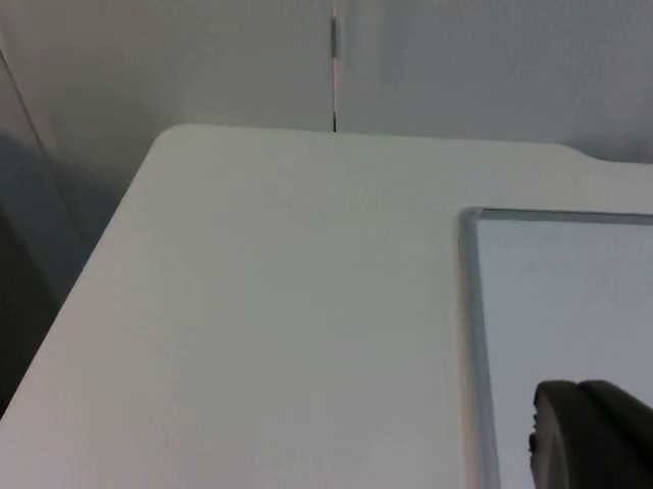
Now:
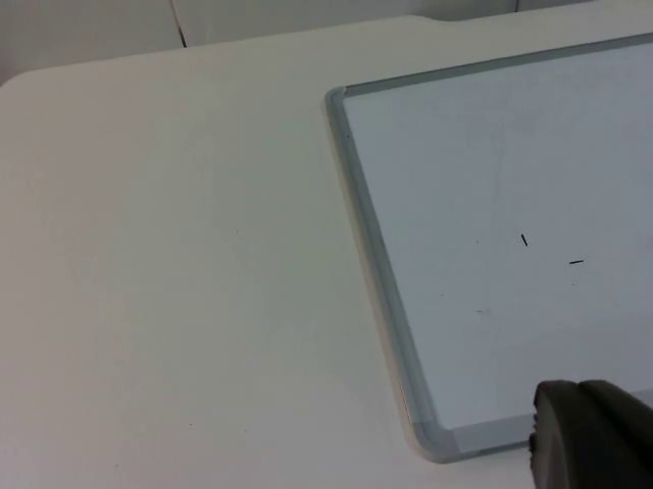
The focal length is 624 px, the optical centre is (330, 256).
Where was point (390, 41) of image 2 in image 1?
[535, 167]
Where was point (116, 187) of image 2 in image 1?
[242, 260]
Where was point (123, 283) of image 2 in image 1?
[229, 362]
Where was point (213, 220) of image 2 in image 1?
[326, 317]
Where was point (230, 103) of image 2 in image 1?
[364, 197]
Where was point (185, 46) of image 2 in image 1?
[334, 130]
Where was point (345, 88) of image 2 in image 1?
[482, 209]
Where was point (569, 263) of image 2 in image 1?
out of view
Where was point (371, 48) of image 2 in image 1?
[515, 171]
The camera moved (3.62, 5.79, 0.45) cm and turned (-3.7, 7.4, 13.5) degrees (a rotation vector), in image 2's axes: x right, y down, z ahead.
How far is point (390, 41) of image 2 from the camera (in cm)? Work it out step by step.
Match in image 1: (535, 167)
Lens distortion: small
Without the rotation = (535, 167) rotated by (3.7, -7.4, -13.5) degrees = (421, 94)
Parallax in y = 94 − 41 = 53 px
Pixels from centre = 94 − 256 = -162 px
Depth = (focal length × move down − pixels from centre × move ahead) / parallax = (624 × 5.79 − (-162) × 0.45) / 53 = (3612.96 − (-72.9)) / 53 = 3685.86 / 53 = 69.5 cm
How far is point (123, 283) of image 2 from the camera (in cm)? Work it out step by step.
Match in image 1: (229, 362)
Lens distortion: small
Without the rotation = (229, 362) rotated by (3.7, -7.4, -13.5) degrees = (170, 354)
Parallax in y = 354 − 283 = 71 px
Pixels from centre = 354 − 256 = 98 px
Depth = (focal length × move down − pixels from centre × move ahead) / parallax = (624 × 5.79 − 98 × 0.45) / 71 = (3612.96 − 44.1) / 71 = 3568.86 / 71 = 50.3 cm
